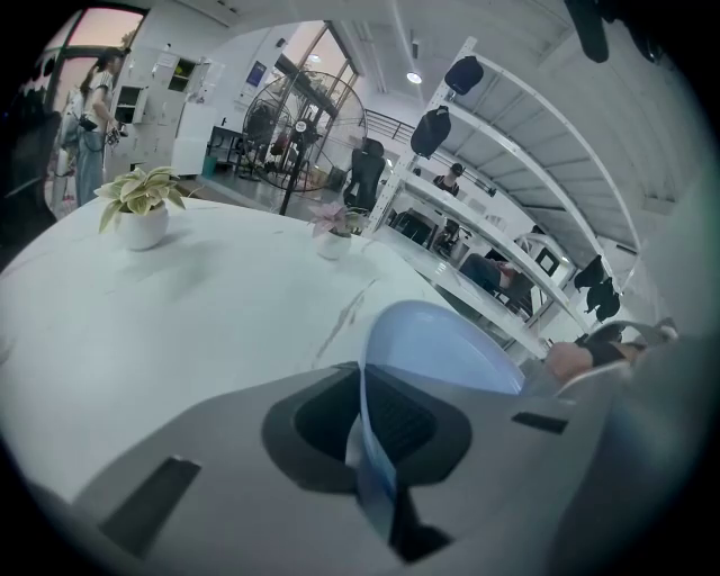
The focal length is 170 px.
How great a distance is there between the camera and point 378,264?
0.34 m

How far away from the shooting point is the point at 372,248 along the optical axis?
1.367ft

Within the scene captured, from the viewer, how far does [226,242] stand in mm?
180

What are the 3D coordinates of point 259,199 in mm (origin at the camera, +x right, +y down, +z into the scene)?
(-1163, -991, 1699)

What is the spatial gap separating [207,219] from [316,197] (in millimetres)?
3270

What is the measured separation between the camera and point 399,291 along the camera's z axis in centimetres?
28.2

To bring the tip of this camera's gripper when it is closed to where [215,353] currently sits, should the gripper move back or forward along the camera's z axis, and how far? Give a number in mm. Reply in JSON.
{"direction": "back", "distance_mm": 22}

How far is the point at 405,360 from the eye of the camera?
155 mm

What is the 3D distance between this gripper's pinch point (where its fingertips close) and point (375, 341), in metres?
0.04

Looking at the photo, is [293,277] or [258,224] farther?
[258,224]

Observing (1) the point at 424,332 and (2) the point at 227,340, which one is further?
(1) the point at 424,332

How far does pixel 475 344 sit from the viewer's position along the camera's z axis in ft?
0.64

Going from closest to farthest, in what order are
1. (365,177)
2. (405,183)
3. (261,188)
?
1. (405,183)
2. (365,177)
3. (261,188)

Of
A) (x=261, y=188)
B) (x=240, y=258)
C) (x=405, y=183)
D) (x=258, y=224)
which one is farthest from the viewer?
(x=261, y=188)

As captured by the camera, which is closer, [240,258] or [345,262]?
[240,258]

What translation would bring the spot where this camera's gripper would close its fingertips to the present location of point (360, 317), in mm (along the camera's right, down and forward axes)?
(-6, -17, 75)

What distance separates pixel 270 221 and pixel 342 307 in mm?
225

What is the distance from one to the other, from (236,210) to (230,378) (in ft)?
0.97

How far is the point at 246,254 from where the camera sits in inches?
7.14

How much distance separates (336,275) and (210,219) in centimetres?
21.3

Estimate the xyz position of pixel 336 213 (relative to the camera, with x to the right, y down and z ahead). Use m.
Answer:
(-0.030, -0.097, 0.221)

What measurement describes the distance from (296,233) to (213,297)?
0.651ft

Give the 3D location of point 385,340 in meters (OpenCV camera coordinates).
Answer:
(0.025, 0.053, 0.154)

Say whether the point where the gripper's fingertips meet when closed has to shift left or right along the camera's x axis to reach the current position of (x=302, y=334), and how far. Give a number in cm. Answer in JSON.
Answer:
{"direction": "left", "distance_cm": 5.5}

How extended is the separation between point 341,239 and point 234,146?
3.74 m

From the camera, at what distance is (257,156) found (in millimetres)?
2573

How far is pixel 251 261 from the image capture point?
17.6 centimetres
